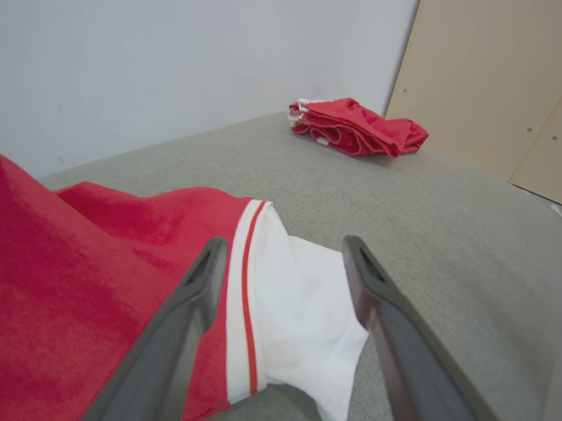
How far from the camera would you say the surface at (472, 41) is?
About 103.2 cm
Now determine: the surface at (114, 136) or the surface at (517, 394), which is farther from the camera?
The surface at (114, 136)
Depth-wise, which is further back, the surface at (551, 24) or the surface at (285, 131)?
The surface at (551, 24)
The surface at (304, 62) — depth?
About 85.1 cm
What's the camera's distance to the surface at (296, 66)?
About 83.8 cm
